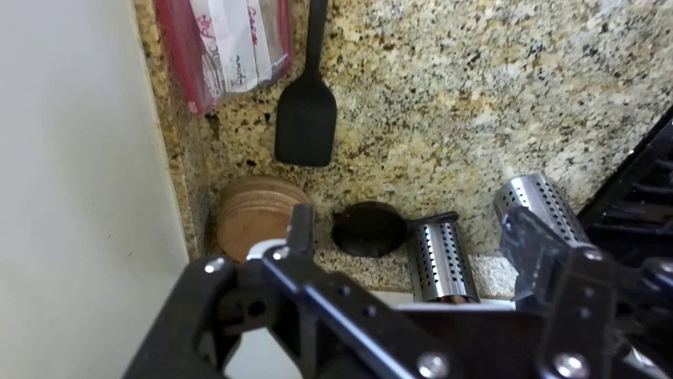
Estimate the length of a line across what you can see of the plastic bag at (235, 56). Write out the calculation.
True span ≈ 15.3 cm
Edges: (171, 56), (291, 56)
Apparent span = 291 - 171 = 120 px
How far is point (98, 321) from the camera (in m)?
0.408
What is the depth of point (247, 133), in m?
0.653
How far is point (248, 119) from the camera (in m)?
0.633
